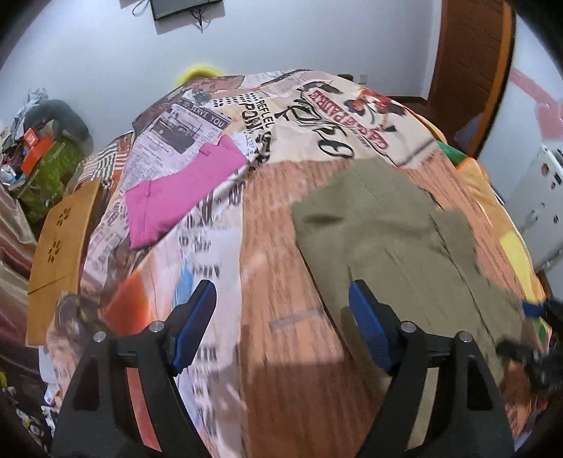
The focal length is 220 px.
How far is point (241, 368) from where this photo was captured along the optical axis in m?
0.157

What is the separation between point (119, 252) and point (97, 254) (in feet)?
0.139

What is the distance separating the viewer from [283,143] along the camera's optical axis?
1.117 ft

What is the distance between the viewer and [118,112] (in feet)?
3.205

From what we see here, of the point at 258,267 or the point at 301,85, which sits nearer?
the point at 258,267

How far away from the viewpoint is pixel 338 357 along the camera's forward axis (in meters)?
0.144

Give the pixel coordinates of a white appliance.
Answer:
(538, 211)

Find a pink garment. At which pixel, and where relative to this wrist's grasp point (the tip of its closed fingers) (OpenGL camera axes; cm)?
(183,190), offset (-17.5, 9.9, -22.1)

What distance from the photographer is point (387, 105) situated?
1.354 feet

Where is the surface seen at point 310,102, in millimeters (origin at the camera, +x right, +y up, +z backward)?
(69, 309, -471)

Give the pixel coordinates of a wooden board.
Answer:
(60,247)

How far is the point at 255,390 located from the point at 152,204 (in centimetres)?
35.5

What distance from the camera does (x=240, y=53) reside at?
1.031 m

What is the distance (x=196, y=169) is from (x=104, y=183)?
523 millimetres

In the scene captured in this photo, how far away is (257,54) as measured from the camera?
1072 mm

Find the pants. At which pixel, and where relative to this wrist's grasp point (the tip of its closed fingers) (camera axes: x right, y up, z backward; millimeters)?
[398, 240], offset (111, 22, -54)

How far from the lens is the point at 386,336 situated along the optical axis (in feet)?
0.219

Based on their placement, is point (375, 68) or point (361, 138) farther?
point (375, 68)

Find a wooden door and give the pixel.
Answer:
(472, 60)

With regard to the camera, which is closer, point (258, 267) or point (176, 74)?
point (258, 267)

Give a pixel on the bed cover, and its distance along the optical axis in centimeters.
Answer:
(282, 226), 26.4 centimeters

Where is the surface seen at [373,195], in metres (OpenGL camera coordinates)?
(0.112, 0.039, -0.248)

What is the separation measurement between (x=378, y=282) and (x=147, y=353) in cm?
16.3
